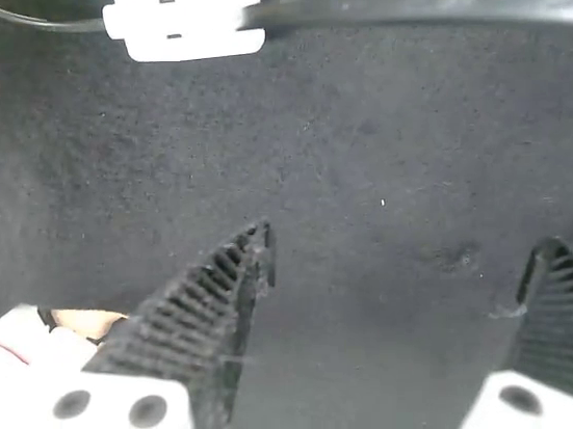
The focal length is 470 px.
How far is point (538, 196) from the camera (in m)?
0.208
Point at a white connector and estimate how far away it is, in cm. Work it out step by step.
Pixel: (173, 16)
Opposite edges: (105, 23), (242, 8)
Apparent span = √((242 − 105)² + (23 − 8)²) = 138 px
Physical span ≈ 5.0 cm
Distance = focal length × physical span / apparent span = 470 × 5.0 / 138 = 17.0 cm
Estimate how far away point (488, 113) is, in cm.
19.2
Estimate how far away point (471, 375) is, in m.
0.260
